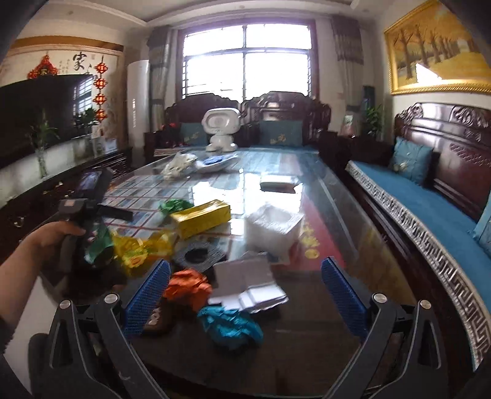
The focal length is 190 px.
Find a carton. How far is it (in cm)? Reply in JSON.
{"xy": [201, 216], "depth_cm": 35.1}
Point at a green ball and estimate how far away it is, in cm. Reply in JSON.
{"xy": [174, 204], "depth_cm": 41.9}
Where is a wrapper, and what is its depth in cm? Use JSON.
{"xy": [141, 249], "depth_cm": 23.6}
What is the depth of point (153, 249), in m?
0.252
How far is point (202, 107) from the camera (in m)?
2.214
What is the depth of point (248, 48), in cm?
192.9
